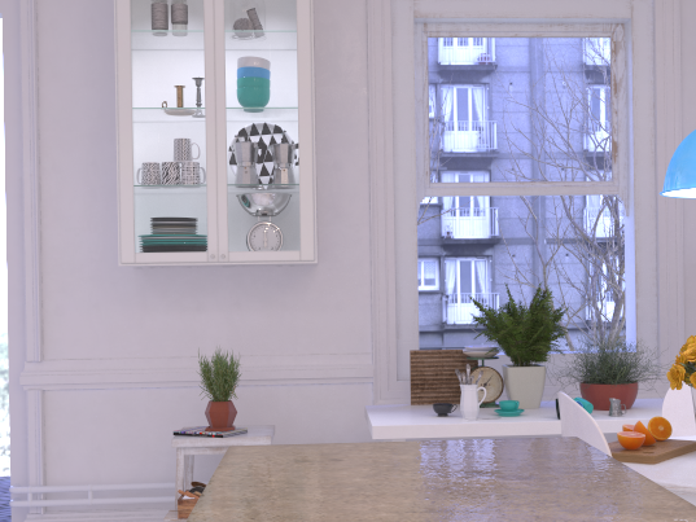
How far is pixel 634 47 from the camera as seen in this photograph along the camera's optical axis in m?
5.34

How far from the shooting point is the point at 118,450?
5.20 m

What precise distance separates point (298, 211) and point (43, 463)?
1624 mm

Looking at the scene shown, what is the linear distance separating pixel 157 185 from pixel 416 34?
146 centimetres

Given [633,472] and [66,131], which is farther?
[66,131]

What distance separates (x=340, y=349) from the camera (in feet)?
17.2

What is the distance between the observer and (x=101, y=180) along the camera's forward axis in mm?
5229

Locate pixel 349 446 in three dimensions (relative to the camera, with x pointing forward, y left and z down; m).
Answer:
(2.09, 0.00, 0.34)

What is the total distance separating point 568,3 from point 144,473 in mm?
2904

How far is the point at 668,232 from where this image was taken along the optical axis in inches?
208

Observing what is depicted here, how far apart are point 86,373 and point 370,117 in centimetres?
172

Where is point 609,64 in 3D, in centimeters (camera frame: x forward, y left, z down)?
(545, -125, -94)

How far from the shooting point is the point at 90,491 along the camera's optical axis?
5.13 metres

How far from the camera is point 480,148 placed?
5.42 meters

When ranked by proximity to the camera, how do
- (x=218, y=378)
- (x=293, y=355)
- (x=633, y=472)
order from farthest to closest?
1. (x=293, y=355)
2. (x=218, y=378)
3. (x=633, y=472)

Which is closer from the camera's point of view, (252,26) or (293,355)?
(252,26)

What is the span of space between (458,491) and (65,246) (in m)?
3.90

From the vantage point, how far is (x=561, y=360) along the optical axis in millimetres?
5297

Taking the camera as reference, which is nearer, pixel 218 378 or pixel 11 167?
pixel 218 378

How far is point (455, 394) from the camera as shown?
4.93 m

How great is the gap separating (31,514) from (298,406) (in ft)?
4.19

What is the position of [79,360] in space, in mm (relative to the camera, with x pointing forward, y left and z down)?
(5204, 1197, 448)

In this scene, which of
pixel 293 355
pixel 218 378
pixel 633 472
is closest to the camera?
pixel 633 472
